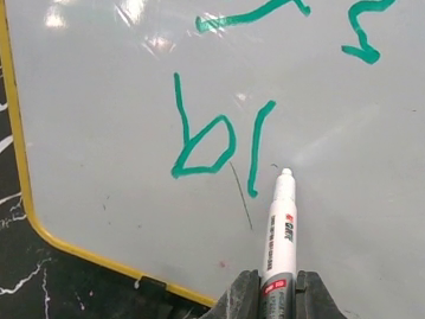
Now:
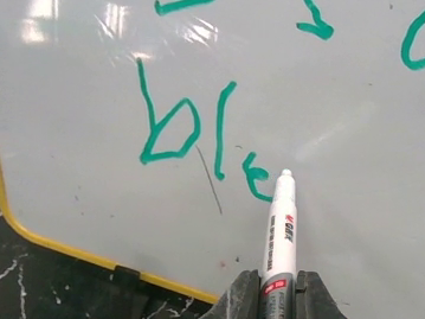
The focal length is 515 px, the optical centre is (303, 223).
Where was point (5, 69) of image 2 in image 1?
[37, 79]
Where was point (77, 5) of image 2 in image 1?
[115, 15]
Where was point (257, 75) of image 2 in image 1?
[297, 95]
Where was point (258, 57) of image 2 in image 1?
[300, 78]
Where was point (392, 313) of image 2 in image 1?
out of view
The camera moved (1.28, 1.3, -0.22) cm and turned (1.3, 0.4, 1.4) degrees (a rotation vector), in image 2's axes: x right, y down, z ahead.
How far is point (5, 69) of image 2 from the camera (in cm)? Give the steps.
In image 1: (37, 79)
Lens distortion: too large to triangulate
Depth: about 22.5 cm
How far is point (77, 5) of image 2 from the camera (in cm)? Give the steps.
In image 1: (115, 15)
Lens distortion: small
With the camera's turn undone = (115, 15) rotated by (-1.3, -0.4, -1.4) degrees = (108, 33)
Parallax in x = 108 - 77 = 31 px
Pixels from centre = 108 - 303 = -195 px
Depth = (focal length * move right - pixels from centre * move ahead) / parallax = (515 * 1.28 - (-195) * (-0.22)) / 31 = (659.2 - 42.9) / 31 = 616.3 / 31 = 19.9 cm
